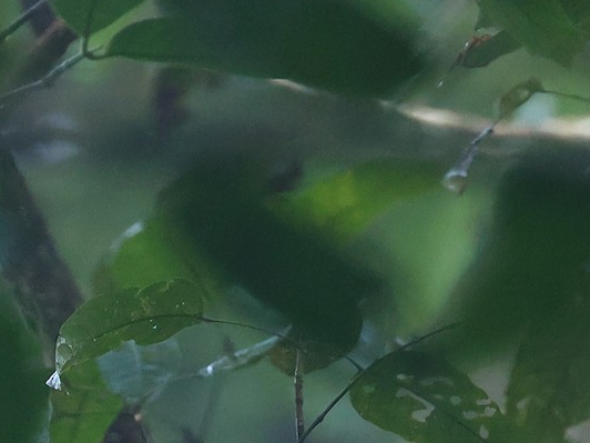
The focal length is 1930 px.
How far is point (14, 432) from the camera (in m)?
0.711
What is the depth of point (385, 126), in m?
0.709
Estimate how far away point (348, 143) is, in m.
0.704
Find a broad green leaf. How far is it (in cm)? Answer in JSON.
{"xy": [281, 47], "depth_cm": 71.2}
